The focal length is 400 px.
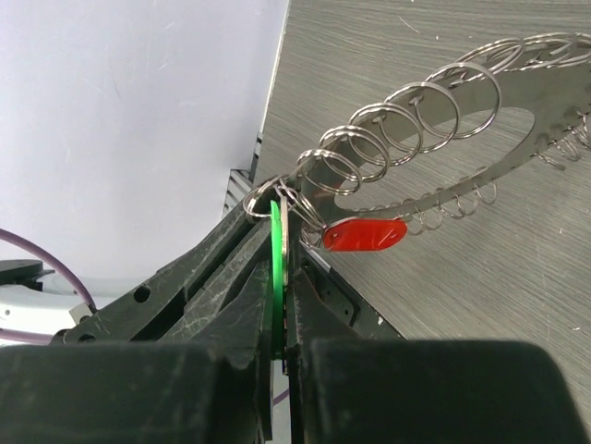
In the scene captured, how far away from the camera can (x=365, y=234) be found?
0.586 feet

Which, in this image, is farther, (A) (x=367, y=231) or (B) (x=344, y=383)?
(A) (x=367, y=231)

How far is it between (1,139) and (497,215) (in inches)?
25.03

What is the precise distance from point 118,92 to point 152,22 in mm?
113

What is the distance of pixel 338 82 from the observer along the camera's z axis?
19.81 inches

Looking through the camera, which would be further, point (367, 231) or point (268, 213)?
point (367, 231)

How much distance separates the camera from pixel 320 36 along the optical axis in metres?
0.53

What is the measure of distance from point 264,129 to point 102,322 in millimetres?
533

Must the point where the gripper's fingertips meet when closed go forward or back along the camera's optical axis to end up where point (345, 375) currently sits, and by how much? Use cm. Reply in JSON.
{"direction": "back", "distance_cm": 11.7}

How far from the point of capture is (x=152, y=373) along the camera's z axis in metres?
0.03

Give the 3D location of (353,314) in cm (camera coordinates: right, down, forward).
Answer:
(6.9, 11.1, 48.0)

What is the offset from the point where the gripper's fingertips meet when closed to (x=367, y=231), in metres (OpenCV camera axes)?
(0.037, -0.016, 0.029)

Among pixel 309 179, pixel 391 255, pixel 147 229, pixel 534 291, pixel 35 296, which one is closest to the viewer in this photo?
pixel 309 179

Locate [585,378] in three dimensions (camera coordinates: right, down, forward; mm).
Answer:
(208, 112, 283)

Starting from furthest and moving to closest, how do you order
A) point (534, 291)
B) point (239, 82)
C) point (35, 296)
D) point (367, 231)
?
1. point (239, 82)
2. point (35, 296)
3. point (534, 291)
4. point (367, 231)

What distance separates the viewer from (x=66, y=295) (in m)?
0.38

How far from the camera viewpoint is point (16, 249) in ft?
2.10

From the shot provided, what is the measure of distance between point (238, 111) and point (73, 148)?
27.6cm

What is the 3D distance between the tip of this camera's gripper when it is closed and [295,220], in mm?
23

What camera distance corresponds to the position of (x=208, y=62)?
0.65m

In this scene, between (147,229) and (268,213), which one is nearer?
(268,213)

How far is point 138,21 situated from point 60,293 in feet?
1.29

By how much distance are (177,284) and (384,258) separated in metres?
0.32

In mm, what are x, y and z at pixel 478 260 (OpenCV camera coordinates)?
(161, 34, 351)

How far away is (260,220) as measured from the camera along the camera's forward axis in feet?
0.50

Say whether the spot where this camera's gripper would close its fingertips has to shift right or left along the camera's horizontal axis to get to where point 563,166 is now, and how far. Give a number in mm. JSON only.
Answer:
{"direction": "right", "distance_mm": 200}

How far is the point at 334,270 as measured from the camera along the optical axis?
0.52 metres
